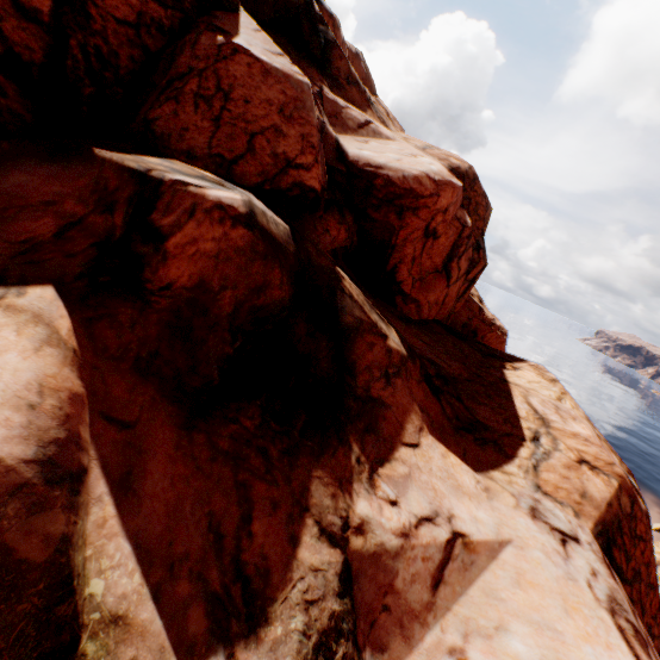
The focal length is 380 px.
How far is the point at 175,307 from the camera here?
7.32 m

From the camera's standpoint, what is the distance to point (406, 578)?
7227 mm

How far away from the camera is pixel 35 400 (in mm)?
4364

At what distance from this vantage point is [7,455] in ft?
12.4

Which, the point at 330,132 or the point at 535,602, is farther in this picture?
the point at 330,132

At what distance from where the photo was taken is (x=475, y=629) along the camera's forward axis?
720 centimetres

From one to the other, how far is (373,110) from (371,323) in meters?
14.8

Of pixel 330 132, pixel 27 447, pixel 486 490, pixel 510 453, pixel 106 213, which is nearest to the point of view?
pixel 27 447

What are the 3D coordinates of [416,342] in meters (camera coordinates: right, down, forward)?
(2.97, 0.39, 13.08)

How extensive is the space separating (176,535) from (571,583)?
809 cm

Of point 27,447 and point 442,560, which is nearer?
point 27,447

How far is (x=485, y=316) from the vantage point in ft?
85.4

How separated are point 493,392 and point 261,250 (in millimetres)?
9718

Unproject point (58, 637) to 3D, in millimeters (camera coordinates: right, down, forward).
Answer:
(-2644, 2994, 3894)

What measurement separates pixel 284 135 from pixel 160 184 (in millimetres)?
5168

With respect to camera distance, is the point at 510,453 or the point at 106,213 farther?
the point at 510,453

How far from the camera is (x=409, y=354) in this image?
11.1m

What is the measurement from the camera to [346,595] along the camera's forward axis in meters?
6.37

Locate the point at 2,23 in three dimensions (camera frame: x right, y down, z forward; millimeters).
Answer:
(-7581, -7139, 8641)

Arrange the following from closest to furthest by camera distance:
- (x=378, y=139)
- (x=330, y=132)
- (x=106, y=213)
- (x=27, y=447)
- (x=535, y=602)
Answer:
(x=27, y=447) → (x=106, y=213) → (x=535, y=602) → (x=330, y=132) → (x=378, y=139)

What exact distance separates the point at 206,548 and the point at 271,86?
35.7 feet

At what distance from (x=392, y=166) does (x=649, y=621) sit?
48.8ft

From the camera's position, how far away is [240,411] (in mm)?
7276
